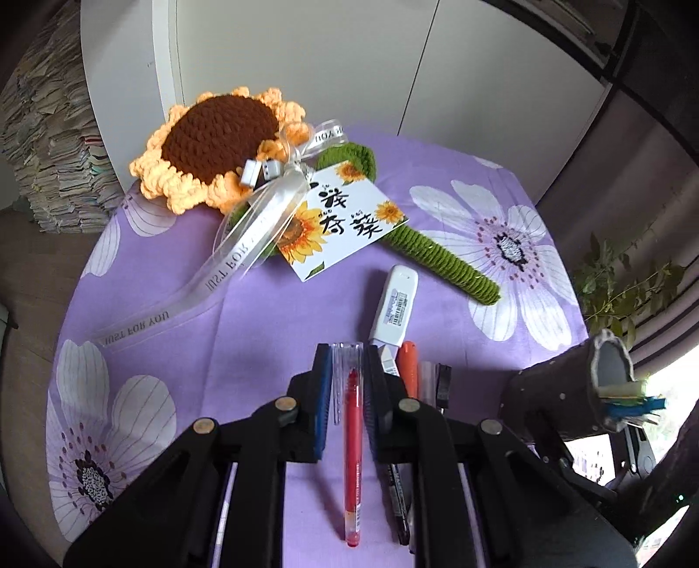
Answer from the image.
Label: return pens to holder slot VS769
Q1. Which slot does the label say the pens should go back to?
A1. Slot VS769

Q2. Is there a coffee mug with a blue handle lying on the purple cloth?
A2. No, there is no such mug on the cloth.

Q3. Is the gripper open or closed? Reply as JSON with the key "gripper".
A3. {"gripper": "closed"}

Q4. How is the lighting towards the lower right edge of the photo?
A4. Very bright and overexposed

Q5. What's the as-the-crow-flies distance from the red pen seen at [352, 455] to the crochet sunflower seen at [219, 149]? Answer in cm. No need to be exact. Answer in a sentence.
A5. The distance of the red pen seen at [352, 455] from the crochet sunflower seen at [219, 149] is about 26cm.

